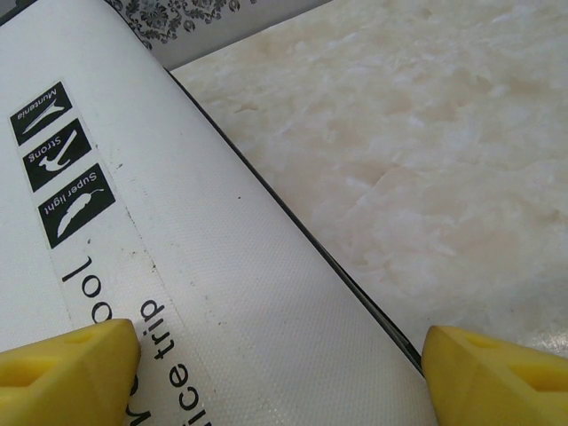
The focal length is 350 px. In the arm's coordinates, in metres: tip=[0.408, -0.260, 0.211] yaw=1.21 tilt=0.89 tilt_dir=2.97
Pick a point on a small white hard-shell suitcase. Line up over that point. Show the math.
Small white hard-shell suitcase: at (231, 302)
Spot straight below the gripper: (281, 343)
Offset right in the picture ≈ -0.014 m
Offset up in the picture ≈ 0.011 m
Picture right, in the arm's axes = (cos(yaw), sin(yaw)) = (cos(1.21), sin(1.21)) = (0.353, 0.936)
Picture up, in the arm's axes = (-sin(yaw), cos(yaw)) = (-0.936, 0.353)
Move = offset right × picture right + offset up × picture up = -0.014 × (0.353, 0.936) + 0.011 × (-0.936, 0.353) = (-0.015, -0.009) m
Goal = tip + move = (0.408, -0.260) + (-0.015, -0.009) = (0.393, -0.269) m
Length of the move = √((-0.015)² + (-0.009)²) = 0.017 m
Already lined up (within 0.02 m)? 0.017 < 0.02, so yes
